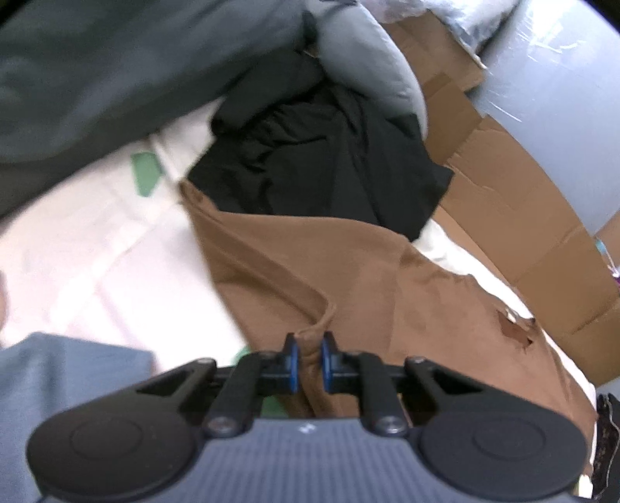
Could you estimate how far the crumpled black garment at [321, 163] is from the camera? (Unit: cm) Format: JSON
Answer: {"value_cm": 24.8}
Work out how far the point at [511, 158] is from the camera's viewpoint. (Unit: cm) Format: JSON
Answer: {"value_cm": 41.4}
Which would the camera see as farther away: the point at [137, 329] or the point at [499, 240]? Format: JSON
Answer: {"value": "point at [499, 240]"}
Estimate how far from the lens the point at [210, 106] is. (Unit: cm) Format: JSON
Answer: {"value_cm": 24.3}
What's the difference between how far the point at [490, 195] is and how far the point at [466, 102] is from the camera? (Unit: cm) Format: JSON
Answer: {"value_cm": 6.1}
